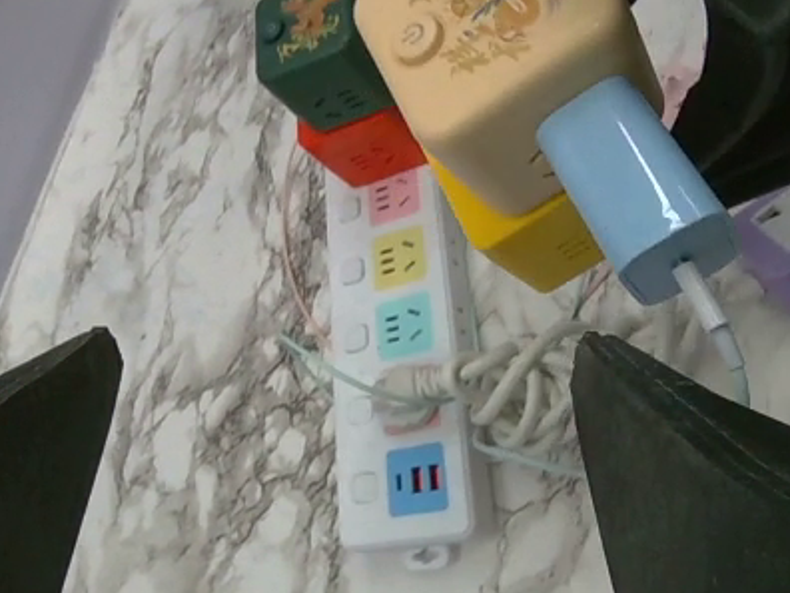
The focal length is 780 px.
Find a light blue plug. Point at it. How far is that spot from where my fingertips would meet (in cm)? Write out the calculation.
Where the fingertips would meet: at (346, 357), depth ≈ 14.9 cm
Light blue plug: at (657, 218), depth ≈ 16.7 cm
Forward = object depth - fingertip depth = 16.7 - 14.9 = 1.8 cm
Right of the fingertips ≈ 6.6 cm
Down from the fingertips ≈ -2.7 cm
Straight-line distance = √(forward² + right² + down²) = √(1.8² + 6.6² + (-2.7)²) = 7.4 cm
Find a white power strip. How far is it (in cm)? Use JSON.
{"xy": [411, 488], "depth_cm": 40.4}
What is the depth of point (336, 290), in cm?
47.0
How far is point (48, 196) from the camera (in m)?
0.70
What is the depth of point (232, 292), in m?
0.55
